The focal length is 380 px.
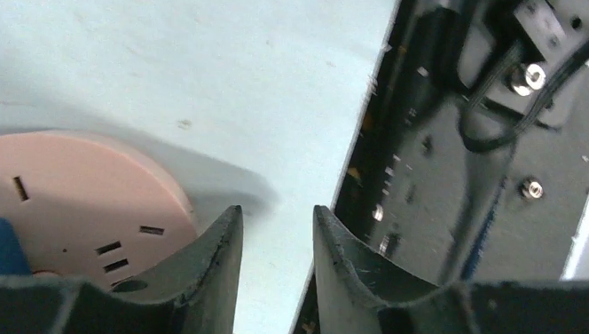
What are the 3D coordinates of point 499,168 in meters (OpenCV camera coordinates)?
(0.101, 0.001, 0.190)

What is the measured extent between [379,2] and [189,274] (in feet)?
0.47

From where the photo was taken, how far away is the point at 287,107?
16.3cm

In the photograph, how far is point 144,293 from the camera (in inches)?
2.65

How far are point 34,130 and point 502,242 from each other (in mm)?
216

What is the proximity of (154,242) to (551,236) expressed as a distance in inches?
7.78

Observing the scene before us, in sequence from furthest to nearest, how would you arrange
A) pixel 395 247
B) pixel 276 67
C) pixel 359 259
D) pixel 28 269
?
pixel 395 247, pixel 276 67, pixel 28 269, pixel 359 259

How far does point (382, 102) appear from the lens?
0.18 metres

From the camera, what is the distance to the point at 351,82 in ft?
0.56

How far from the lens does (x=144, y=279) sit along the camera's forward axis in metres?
0.08

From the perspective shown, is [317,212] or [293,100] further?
[293,100]

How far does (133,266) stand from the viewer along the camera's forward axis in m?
0.14

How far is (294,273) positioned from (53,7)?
142 millimetres

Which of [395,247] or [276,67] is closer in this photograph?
[276,67]

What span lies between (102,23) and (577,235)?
0.25 meters

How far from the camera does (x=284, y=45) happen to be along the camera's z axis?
0.524ft

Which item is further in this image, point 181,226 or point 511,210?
point 511,210

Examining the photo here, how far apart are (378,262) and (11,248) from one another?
119mm

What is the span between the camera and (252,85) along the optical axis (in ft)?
0.52

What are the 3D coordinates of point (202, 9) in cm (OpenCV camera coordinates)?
(-3.6, -6.2, 14.9)

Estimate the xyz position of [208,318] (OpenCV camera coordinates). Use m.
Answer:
(-0.020, 0.035, 0.088)

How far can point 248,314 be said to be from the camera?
0.550 feet

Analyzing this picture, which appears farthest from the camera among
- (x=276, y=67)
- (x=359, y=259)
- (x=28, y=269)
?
(x=276, y=67)
